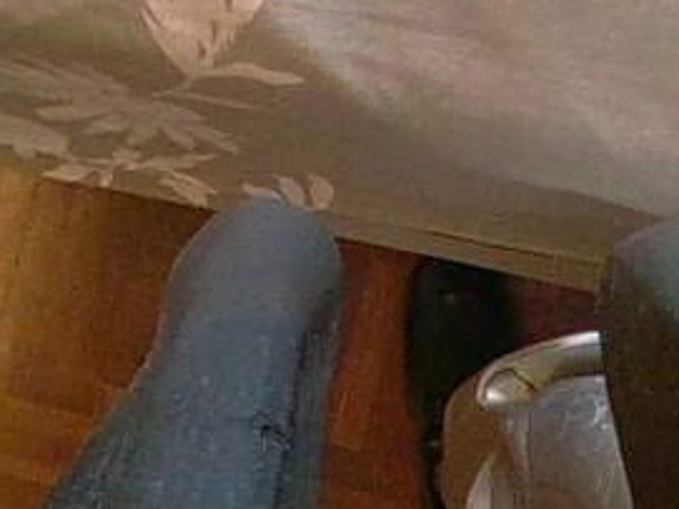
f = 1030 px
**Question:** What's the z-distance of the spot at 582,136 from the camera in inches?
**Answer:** Seen from the camera, the spot at 582,136 lies at a depth of 10.0 inches.

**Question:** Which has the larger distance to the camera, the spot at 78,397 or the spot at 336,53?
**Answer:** Comparing how far the spot at 78,397 and the spot at 336,53 are from the camera, the farther is the spot at 78,397.

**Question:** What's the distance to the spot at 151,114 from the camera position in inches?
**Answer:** From where the picture was taken, the spot at 151,114 is about 12.1 inches away.

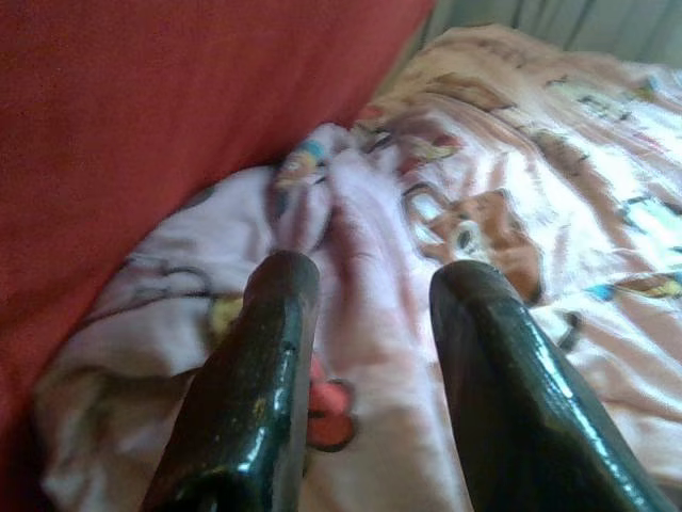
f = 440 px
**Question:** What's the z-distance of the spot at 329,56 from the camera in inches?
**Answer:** Seen from the camera, the spot at 329,56 lies at a depth of 13.6 inches.

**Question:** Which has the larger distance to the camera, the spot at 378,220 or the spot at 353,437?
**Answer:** Comparing how far the spot at 378,220 and the spot at 353,437 are from the camera, the farther is the spot at 378,220.

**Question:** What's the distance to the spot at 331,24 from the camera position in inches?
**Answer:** From where the picture was taken, the spot at 331,24 is about 11.9 inches away.

